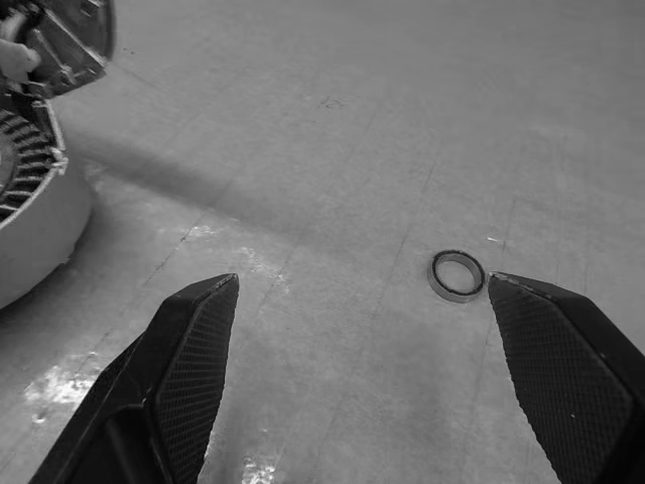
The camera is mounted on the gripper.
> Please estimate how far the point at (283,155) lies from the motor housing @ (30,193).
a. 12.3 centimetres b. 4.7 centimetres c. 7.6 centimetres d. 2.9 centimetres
a.
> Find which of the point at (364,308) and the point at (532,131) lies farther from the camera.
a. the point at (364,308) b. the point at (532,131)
b.
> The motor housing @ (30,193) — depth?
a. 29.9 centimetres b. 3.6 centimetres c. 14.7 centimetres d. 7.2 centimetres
c.
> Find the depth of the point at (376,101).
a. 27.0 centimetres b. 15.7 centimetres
a.
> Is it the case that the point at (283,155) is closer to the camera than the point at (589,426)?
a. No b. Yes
a.
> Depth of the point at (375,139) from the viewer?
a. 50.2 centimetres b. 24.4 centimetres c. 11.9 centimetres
b.
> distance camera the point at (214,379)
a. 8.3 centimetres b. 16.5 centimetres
a.
